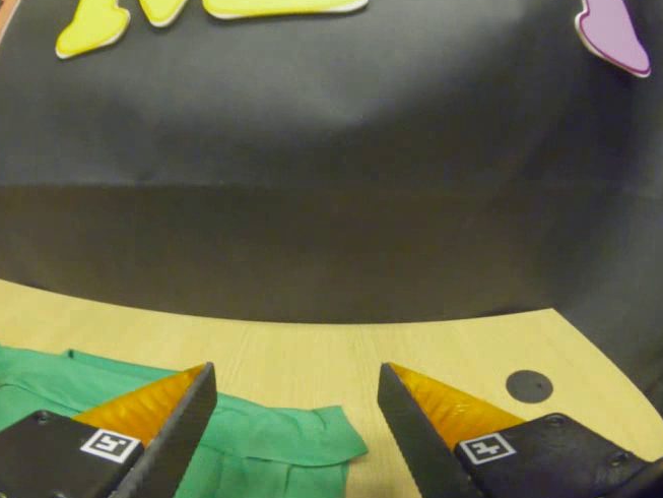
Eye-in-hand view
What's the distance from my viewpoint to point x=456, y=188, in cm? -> That's 26.2 cm.
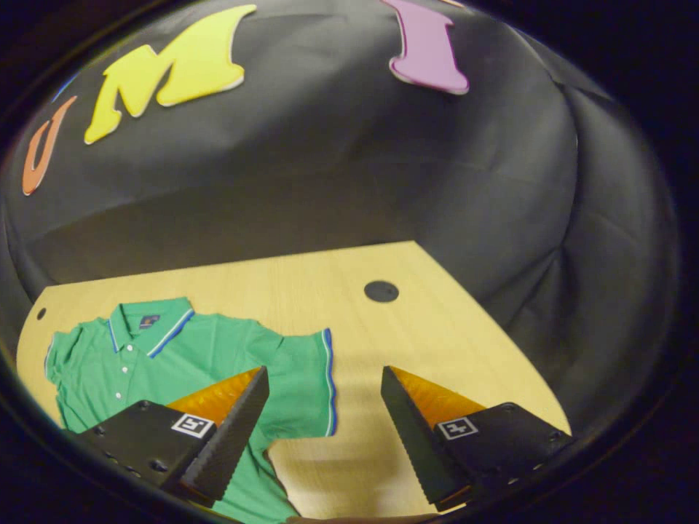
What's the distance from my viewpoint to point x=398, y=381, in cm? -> That's 11.8 cm.
